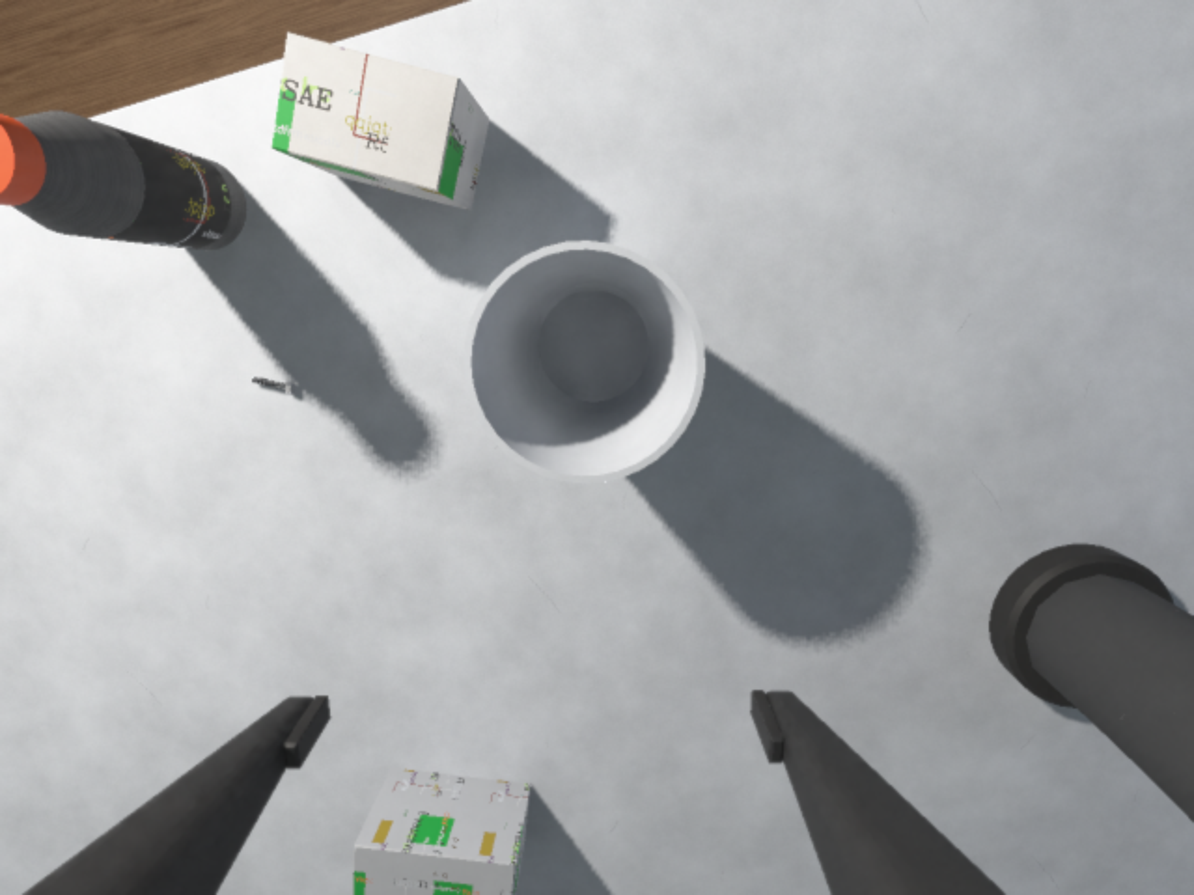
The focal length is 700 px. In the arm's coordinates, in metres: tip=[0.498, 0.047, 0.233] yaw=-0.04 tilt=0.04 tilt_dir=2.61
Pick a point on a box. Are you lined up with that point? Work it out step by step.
Box: at (379, 122)
Going straight down, the gripper lands at: (592, 432)
Error right in the image: about -0.084 m
Error up in the image: about 0.143 m
Image right, in the arm's axes = (cos(yaw), sin(yaw)) = (cos(-0.04), sin(-0.04)) = (0.999, -0.040)
Image up, in the arm's axes = (-sin(yaw), cos(yaw)) = (0.040, 0.999)
Move = error right * image right + error up * image up = -0.084 * (0.999, -0.040) + 0.143 * (0.040, 0.999) = (-0.078, 0.146) m
Goal = tip + move = (0.498, 0.047) + (-0.078, 0.146) = (0.420, 0.193) m
Length of the move = sqrt((-0.078)^2 + 0.146^2) = 0.166 m
Lined up (within 0.02 m)? 0.166 >= 0.02, so no
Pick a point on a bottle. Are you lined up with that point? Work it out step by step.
Bottle: at (116, 183)
Going straight down, the gripper lands at: (592, 432)
Error right in the image: about -0.179 m
Error up in the image: about 0.116 m
Image right, in the arm's axes = (cos(yaw), sin(yaw)) = (cos(-0.04), sin(-0.04)) = (0.999, -0.040)
Image up, in the arm's axes = (-sin(yaw), cos(yaw)) = (0.040, 0.999)
Move = error right * image right + error up * image up = -0.179 * (0.999, -0.040) + 0.116 * (0.040, 0.999) = (-0.174, 0.123) m
Goal = tip + move = (0.498, 0.047) + (-0.174, 0.123) = (0.324, 0.170) m
Length of the move = sqrt((-0.174)^2 + 0.123^2) = 0.213 m
Lined up (within 0.02 m)? 0.213 >= 0.02, so no
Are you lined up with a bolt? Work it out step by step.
Bolt: at (269, 383)
Going straight down, the gripper lands at: (592, 432)
Error right in the image: about -0.173 m
Error up in the image: about 0.028 m
Image right, in the arm's axes = (cos(yaw), sin(yaw)) = (cos(-0.04), sin(-0.04)) = (0.999, -0.040)
Image up, in the arm's axes = (-sin(yaw), cos(yaw)) = (0.040, 0.999)
Move = error right * image right + error up * image up = -0.173 * (0.999, -0.040) + 0.028 * (0.040, 0.999) = (-0.172, 0.035) m
Goal = tip + move = (0.498, 0.047) + (-0.172, 0.035) = (0.326, 0.082) m
Length of the move = sqrt((-0.172)^2 + 0.035^2) = 0.176 m
Lined up (within 0.02 m)? 0.176 >= 0.02, so no
